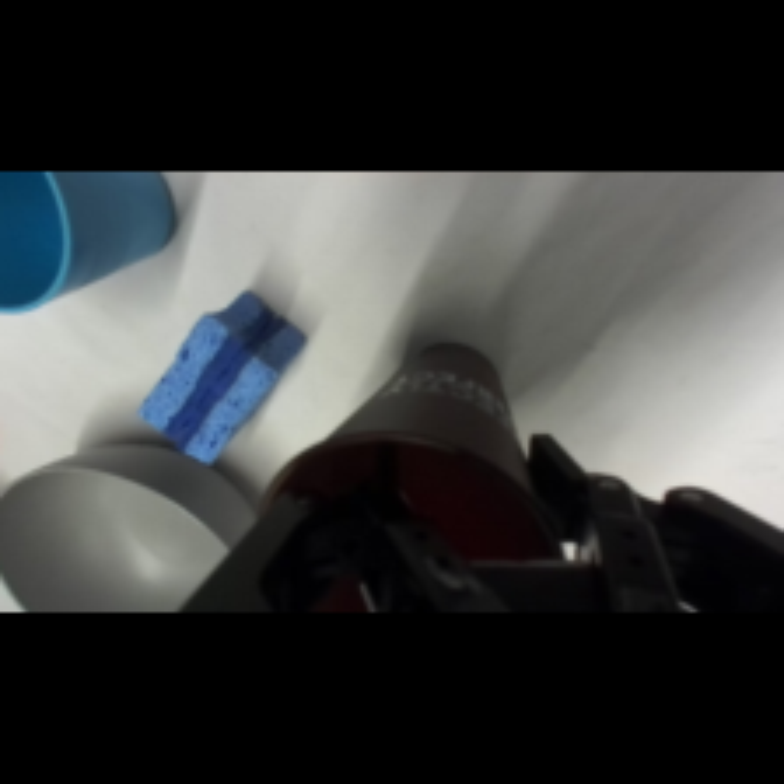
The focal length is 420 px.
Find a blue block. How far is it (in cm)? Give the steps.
Position in the image: (232, 358)
Edges: (173, 440), (267, 314)
Apparent span = √((267 − 173)² + (440 − 314)²) = 157 px
True span ≈ 8.0 cm
Depth = focal length × true span ÷ apparent span = 420 × 8.0 ÷ 157 = 21.4 cm
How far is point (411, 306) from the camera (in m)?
0.225
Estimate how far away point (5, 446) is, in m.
0.312
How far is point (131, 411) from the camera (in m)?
0.281
